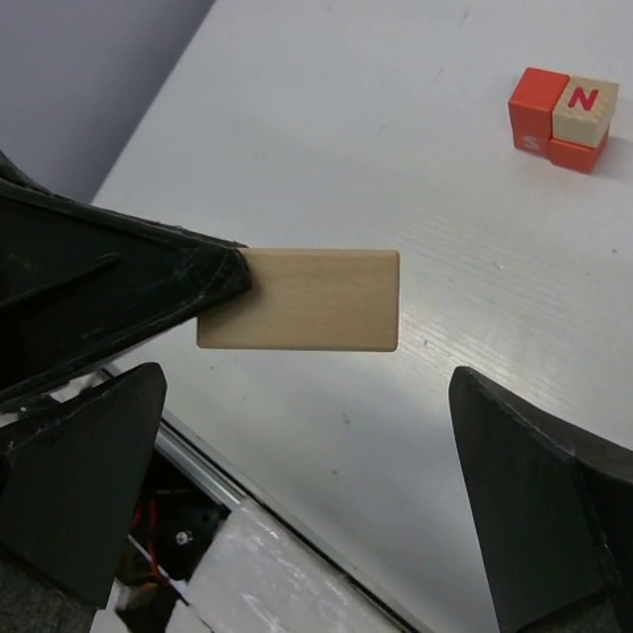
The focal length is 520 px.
Query: Moving the red-orange wooden block at (540, 89) away from the photo's centre by pulling: which side is the puller on, right or left?
Result: right
Query: If a robot asked for the item further right, in the camera's view, chose wrongly, which did it take, the red-orange wooden block at (540, 89) or the pale tan wooden block at (314, 300)?
Result: the pale tan wooden block
